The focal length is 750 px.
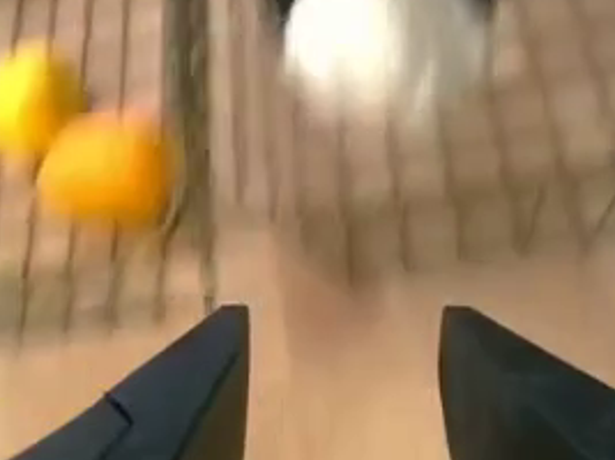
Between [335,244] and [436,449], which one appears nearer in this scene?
[436,449]

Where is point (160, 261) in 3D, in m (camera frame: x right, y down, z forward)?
(-0.073, 0.015, 0.368)

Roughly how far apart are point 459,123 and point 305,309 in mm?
116

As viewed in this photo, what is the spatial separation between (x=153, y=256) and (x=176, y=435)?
31.0 cm

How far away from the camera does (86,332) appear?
36.3cm

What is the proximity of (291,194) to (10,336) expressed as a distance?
0.520ft

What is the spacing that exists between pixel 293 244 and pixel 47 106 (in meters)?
0.150

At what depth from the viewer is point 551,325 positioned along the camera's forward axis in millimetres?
313

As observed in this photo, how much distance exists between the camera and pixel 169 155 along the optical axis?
37.6 cm

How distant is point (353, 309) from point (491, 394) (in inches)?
9.88

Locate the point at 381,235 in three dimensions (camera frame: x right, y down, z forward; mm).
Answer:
(34, 2, 346)

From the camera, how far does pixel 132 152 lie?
35.6 cm

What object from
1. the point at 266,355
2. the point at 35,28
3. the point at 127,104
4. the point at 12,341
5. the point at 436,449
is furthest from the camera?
the point at 35,28

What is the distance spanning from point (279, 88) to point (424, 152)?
0.087 m

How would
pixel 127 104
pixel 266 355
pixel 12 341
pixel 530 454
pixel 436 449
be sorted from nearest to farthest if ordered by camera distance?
pixel 530 454 < pixel 436 449 < pixel 266 355 < pixel 12 341 < pixel 127 104

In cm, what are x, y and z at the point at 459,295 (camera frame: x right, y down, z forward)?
(6.6, 2.8, 32.7)

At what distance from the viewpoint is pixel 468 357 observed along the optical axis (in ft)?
0.302

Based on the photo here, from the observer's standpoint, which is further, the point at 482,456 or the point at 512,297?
the point at 512,297

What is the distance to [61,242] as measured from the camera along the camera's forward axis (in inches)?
15.18

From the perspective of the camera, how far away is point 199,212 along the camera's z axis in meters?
0.374

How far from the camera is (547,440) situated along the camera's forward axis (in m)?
0.073

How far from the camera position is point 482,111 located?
0.359m

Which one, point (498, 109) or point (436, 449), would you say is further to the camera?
point (498, 109)
